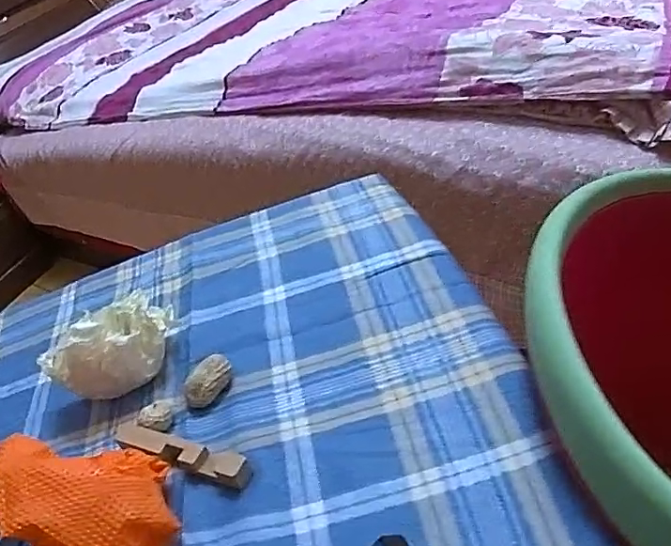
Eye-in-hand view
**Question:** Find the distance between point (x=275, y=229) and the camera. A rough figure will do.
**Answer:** I'd say 0.41 m.

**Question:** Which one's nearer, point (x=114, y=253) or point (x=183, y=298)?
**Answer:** It's point (x=183, y=298).

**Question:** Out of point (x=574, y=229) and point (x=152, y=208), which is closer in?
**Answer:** The closer one is point (x=574, y=229).

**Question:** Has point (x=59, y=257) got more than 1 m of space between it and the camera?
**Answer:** yes

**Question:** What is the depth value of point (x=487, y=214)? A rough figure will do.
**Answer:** Roughly 0.67 m from the viewpoint.

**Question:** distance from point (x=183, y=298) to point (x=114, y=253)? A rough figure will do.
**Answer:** Approximately 1.17 m.

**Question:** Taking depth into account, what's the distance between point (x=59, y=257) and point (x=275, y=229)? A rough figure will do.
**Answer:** 1.61 m

